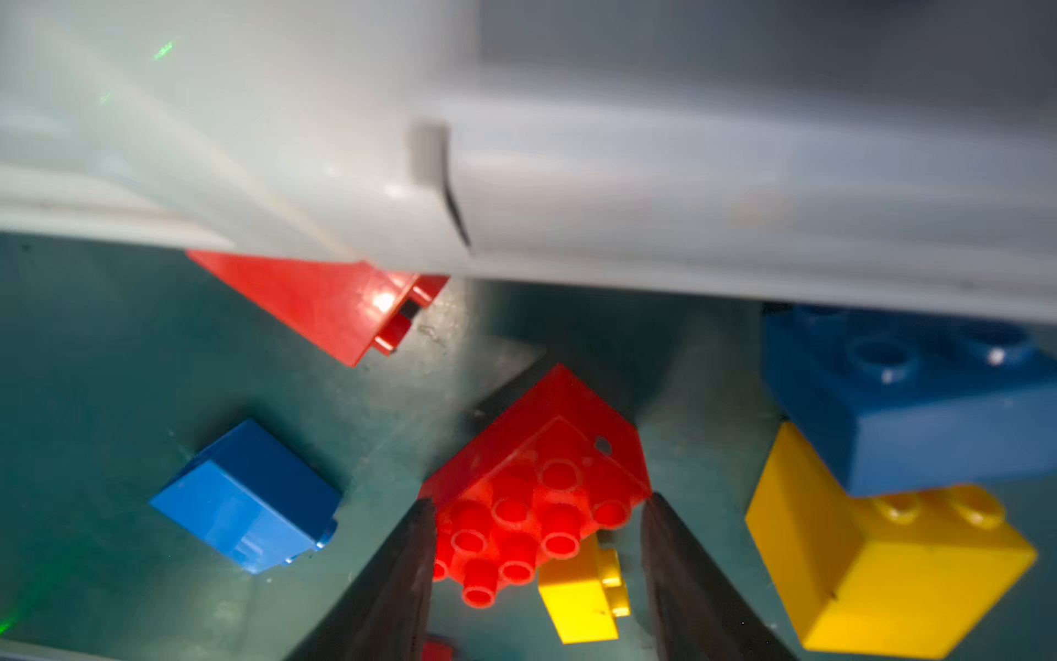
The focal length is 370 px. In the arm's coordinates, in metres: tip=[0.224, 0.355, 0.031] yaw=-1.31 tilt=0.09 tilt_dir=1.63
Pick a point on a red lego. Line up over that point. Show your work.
Red lego: at (548, 478)
Where the gripper would land: (524, 524)
Error right in the picture ≈ 0.006 m
Error up in the picture ≈ 0.016 m
Picture right, in the arm's axes = (cos(yaw), sin(yaw)) = (cos(-1.31), sin(-1.31)) = (0.258, -0.966)
Picture up, in the arm's axes = (-sin(yaw), cos(yaw)) = (0.966, 0.258)
Move = error right × picture right + error up × picture up = 0.006 × (0.258, -0.966) + 0.016 × (0.966, 0.258) = (0.017, -0.002) m
Target = tip + move = (0.224, 0.355) + (0.017, -0.002) = (0.241, 0.353) m
Length of the move = √(0.017² + (-0.002)²) = 0.017 m
Lined up already (within 0.02 m)? 0.017 < 0.02, so yes
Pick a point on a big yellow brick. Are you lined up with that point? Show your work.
Big yellow brick: at (889, 572)
Where the gripper would land: (524, 524)
Error right in the picture ≈ 0.077 m
Error up in the picture ≈ 0.007 m (as if seen from straight overhead; perspective puts the point's pixel below the landing spot)
Picture right, in the arm's axes = (cos(yaw), sin(yaw)) = (cos(-1.31), sin(-1.31)) = (0.258, -0.966)
Picture up, in the arm's axes = (-sin(yaw), cos(yaw)) = (0.966, 0.258)
Move = error right × picture right + error up × picture up = 0.077 × (0.258, -0.966) + 0.007 × (0.966, 0.258) = (0.027, -0.073) m
Target = tip + move = (0.224, 0.355) + (0.027, -0.073) = (0.251, 0.282) m
Length of the move = √(0.027² + (-0.073)²) = 0.078 m
Lined up (within 0.02 m)? 0.078 ≥ 0.02, so no
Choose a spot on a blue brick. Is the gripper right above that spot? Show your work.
Blue brick: at (248, 499)
Where the gripper would land: (524, 524)
Error right in the picture ≈ -0.077 m
Error up in the picture ≈ -0.003 m
Picture right, in the arm's axes = (cos(yaw), sin(yaw)) = (cos(-1.31), sin(-1.31)) = (0.258, -0.966)
Picture up, in the arm's axes = (-sin(yaw), cos(yaw)) = (0.966, 0.258)
Move = error right × picture right + error up × picture up = -0.077 × (0.258, -0.966) + (-0.003) × (0.966, 0.258) = (-0.023, 0.074) m
Target = tip + move = (0.224, 0.355) + (-0.023, 0.074) = (0.201, 0.429) m
Length of the move = √((-0.023)² + 0.074²) = 0.077 m
Lined up (within 0.02 m)? 0.077 ≥ 0.02, so no
